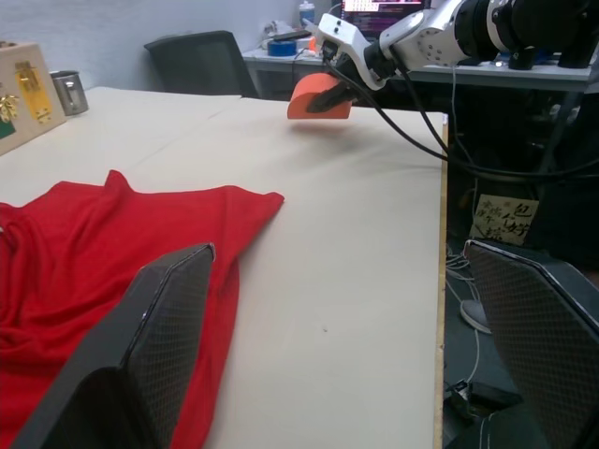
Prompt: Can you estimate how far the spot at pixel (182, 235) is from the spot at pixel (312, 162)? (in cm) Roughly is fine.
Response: approximately 21 centimeters

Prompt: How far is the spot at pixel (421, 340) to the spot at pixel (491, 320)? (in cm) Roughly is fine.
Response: approximately 17 centimeters

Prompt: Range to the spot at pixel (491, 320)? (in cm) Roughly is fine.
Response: approximately 9 centimeters

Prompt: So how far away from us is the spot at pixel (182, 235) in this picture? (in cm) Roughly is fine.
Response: approximately 34 centimeters

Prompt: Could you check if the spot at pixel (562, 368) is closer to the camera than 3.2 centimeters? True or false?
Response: false

